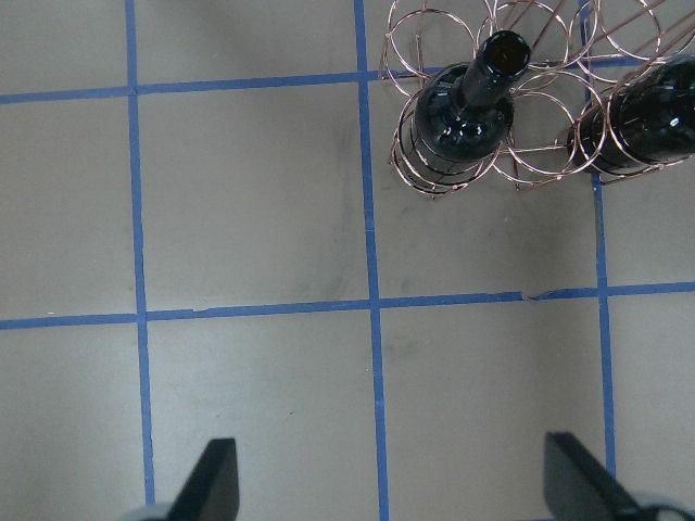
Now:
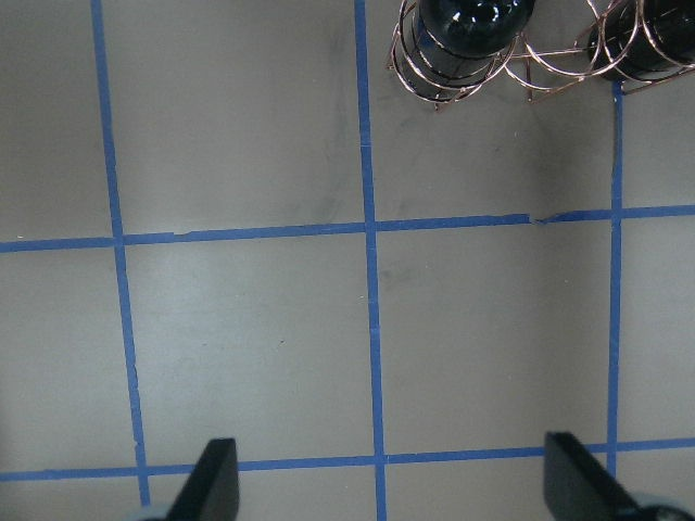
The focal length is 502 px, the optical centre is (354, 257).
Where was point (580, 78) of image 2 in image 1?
[558, 177]
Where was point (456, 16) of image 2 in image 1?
[446, 130]
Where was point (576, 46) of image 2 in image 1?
[556, 143]
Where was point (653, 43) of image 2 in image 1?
[620, 147]
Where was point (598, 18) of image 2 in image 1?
[573, 122]
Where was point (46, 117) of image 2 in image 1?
[82, 205]
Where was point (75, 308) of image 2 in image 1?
[97, 380]
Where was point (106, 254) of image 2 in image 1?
[130, 329]
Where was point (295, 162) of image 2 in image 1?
[306, 245]
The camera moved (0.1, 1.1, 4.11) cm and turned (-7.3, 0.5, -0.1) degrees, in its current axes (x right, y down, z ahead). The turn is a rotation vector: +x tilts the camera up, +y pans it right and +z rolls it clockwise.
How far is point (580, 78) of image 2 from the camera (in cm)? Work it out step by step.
Same point in image 1: (558, 177)
Lens distortion: small
Without the rotation = (558, 177) rotated by (7.3, -0.5, 0.1) degrees = (559, 110)
Disparity in y = 110 - 78 = 32 px
Pixels from centre = 110 - 257 = -147 px
Depth = (focal length * move down - pixels from centre * move ahead) / disparity = (502 * 1.1 - (-147) * 4.11) / 32 = (552.2 - (-604.17)) / 32 = 1156.37 / 32 = 36.1 cm
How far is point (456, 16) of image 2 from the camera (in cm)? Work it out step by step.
Same point in image 1: (446, 130)
Lens distortion: small
Without the rotation = (446, 130) rotated by (7.3, -0.5, 0.1) degrees = (446, 60)
Disparity in y = 60 - 16 = 44 px
Pixels from centre = 60 - 257 = -197 px
Depth = (focal length * move down - pixels from centre * move ahead) / disparity = (502 * 1.1 - (-197) * 4.11) / 44 = (552.2 - (-809.67)) / 44 = 1361.87 / 44 = 31.0 cm
